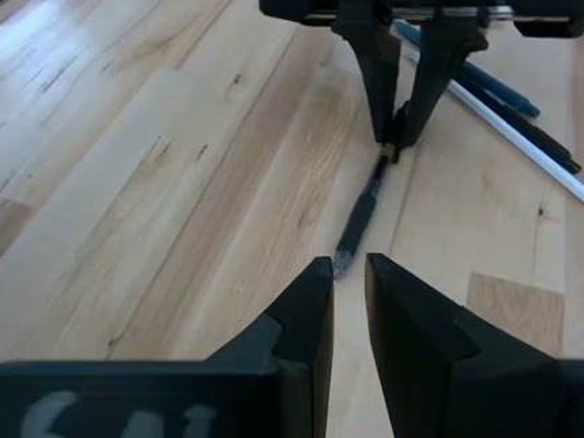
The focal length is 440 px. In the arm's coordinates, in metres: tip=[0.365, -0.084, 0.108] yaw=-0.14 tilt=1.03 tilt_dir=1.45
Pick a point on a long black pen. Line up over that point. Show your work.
Long black pen: at (365, 204)
Where the gripper would land: (338, 401)
Offset right in the image ≈ 0.021 m
Offset up in the image ≈ 0.108 m
Image right, in the arm's axes = (cos(yaw), sin(yaw)) = (cos(-0.14), sin(-0.14)) = (0.990, -0.140)
Image up, in the arm's axes = (-sin(yaw), cos(yaw)) = (0.140, 0.990)
Move = offset right · image right + offset up · image up = 0.021 · (0.990, -0.140) + 0.108 · (0.140, 0.990) = (0.036, 0.104) m
Target = tip + move = (0.365, -0.084) + (0.036, 0.104) = (0.401, 0.020) m
Length of the move = √(0.036² + 0.104²) = 0.110 m
Already lined up (within 0.02 m)? 0.110 ≥ 0.02, so no
